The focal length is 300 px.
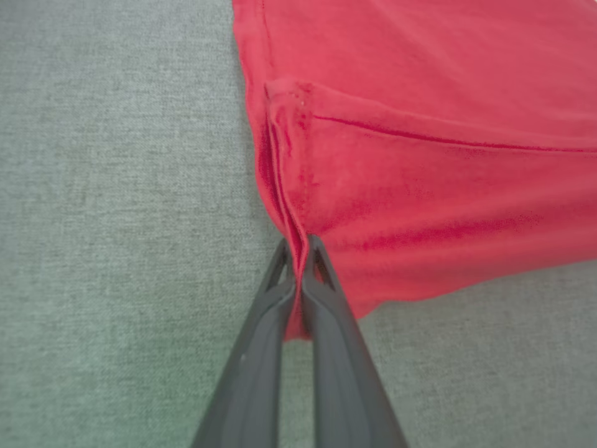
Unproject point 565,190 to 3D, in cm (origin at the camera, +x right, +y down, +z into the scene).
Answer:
(13.7, -1.7, 15.1)

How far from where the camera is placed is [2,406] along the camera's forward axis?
90mm

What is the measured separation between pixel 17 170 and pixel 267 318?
0.389 feet

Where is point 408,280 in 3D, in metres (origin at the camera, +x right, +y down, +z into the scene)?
(0.046, 0.024, 0.125)

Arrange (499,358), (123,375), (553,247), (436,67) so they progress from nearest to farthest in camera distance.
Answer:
(123,375) → (499,358) → (553,247) → (436,67)

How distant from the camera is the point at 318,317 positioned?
75 mm

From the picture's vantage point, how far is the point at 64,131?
12.1 centimetres

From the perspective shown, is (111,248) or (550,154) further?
(550,154)

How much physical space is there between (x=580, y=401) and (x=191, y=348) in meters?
0.164

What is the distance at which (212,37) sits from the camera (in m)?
0.152

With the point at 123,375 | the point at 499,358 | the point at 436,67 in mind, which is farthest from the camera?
the point at 436,67

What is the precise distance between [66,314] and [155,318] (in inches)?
1.19

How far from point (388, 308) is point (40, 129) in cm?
16.1

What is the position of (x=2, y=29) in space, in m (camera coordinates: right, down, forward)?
(-0.142, -0.094, 0.137)

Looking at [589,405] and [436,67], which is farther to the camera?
[436,67]

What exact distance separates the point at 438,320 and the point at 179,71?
159 millimetres

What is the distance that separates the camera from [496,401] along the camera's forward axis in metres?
0.115

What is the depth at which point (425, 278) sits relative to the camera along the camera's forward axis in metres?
0.127

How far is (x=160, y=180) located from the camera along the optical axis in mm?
120

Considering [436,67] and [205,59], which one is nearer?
[205,59]

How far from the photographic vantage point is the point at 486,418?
0.112 metres

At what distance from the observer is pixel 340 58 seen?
0.160m

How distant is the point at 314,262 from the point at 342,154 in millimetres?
60
